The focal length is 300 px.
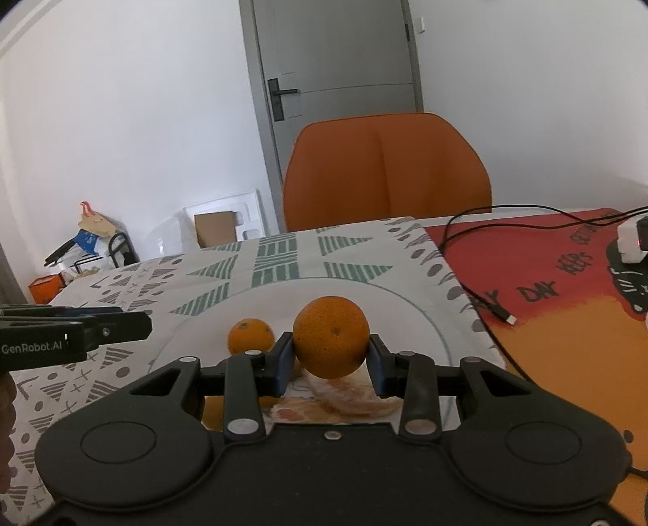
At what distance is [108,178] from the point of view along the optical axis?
1.452m

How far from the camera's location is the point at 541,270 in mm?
299

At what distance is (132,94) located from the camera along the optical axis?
4.074ft

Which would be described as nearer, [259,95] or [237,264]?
[237,264]

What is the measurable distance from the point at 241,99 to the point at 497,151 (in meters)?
1.254

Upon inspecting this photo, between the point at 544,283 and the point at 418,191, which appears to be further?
the point at 418,191

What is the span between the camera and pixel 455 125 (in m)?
1.166

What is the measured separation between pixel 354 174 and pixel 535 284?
48.5cm

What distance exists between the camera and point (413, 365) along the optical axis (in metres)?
0.088

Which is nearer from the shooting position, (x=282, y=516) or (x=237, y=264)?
(x=282, y=516)

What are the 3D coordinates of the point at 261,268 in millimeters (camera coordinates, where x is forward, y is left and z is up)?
(370, 89, 0)

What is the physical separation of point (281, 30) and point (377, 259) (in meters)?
1.517

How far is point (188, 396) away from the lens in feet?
0.223

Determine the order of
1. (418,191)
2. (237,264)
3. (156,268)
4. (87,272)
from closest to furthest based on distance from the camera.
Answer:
1. (237,264)
2. (156,268)
3. (418,191)
4. (87,272)

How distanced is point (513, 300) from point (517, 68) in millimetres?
830

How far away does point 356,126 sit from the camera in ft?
2.196

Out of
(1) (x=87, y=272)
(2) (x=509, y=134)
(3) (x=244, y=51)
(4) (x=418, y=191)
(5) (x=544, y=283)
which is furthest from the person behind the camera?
(1) (x=87, y=272)

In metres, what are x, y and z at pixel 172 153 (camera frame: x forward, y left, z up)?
(1.452, 0.909, 0.652)

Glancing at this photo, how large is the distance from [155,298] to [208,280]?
0.077 m

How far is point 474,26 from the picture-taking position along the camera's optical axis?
29.18 inches

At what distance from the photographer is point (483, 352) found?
7.57 inches

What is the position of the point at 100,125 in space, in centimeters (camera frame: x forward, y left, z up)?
(128.6, 142.4, 87.6)

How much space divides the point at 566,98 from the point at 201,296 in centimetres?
89.4
